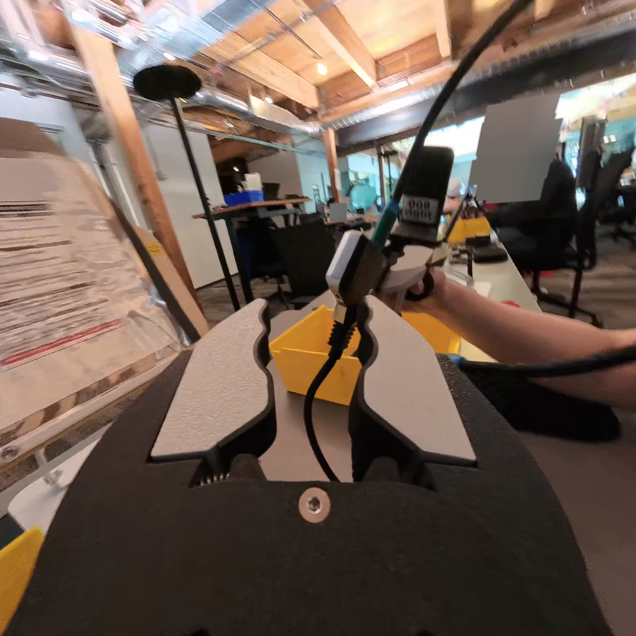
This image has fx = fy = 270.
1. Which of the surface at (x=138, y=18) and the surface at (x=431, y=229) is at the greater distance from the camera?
surface at (x=138, y=18)
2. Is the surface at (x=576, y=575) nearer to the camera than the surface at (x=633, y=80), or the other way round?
surface at (x=576, y=575)
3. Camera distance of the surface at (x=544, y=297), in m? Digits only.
1.94
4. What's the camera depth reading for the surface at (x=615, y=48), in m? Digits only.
3.96
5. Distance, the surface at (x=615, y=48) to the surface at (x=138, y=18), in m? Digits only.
6.35
